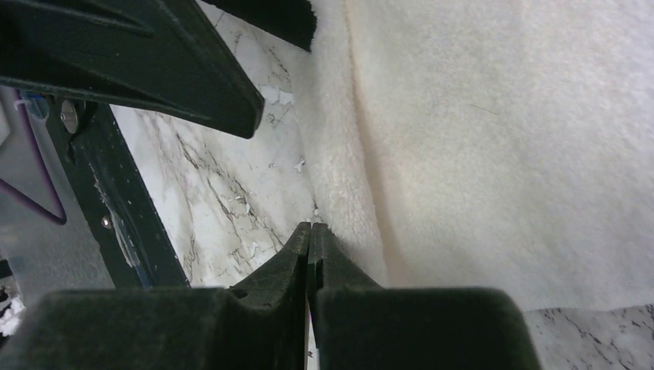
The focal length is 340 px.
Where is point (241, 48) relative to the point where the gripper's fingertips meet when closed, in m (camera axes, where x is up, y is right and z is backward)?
(0.094, -0.041, -0.033)

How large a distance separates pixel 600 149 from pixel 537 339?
76 millimetres

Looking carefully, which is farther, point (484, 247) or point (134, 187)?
point (134, 187)

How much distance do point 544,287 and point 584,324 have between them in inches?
0.81

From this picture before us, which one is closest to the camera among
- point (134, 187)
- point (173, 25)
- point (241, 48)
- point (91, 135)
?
point (173, 25)

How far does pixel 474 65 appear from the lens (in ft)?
0.358

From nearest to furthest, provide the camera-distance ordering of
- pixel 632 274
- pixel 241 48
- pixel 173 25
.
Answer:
1. pixel 173 25
2. pixel 632 274
3. pixel 241 48

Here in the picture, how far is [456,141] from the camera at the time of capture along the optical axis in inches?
4.66

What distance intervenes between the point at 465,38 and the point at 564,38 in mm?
27

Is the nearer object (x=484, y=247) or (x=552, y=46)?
(x=552, y=46)

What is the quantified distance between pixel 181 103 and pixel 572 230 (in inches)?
5.00

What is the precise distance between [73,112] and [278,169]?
0.768 ft

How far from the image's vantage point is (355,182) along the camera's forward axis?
0.135 meters

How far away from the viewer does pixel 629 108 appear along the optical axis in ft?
0.301

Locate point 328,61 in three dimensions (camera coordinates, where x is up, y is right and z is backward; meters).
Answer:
(0.051, 0.000, -0.135)

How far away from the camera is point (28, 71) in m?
0.090

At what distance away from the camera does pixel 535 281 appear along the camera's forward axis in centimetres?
11.7

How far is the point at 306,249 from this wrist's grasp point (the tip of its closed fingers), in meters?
0.041

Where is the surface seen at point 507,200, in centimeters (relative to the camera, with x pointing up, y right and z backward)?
(-0.4, 6.1, -11.3)

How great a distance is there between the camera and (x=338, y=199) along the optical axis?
0.136 meters

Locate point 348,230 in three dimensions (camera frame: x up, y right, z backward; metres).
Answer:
(-0.018, 0.008, -0.135)

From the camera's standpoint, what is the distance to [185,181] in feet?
0.771

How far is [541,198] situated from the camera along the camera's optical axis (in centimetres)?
10.7

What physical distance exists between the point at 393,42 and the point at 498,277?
9.4 centimetres

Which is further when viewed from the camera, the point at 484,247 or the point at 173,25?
the point at 484,247

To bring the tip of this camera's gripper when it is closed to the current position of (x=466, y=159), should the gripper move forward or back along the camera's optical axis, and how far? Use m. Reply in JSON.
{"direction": "back", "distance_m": 0.031}

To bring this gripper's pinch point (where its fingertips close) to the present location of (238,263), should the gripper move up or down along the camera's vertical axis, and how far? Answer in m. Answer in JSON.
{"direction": "down", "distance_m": 0.032}
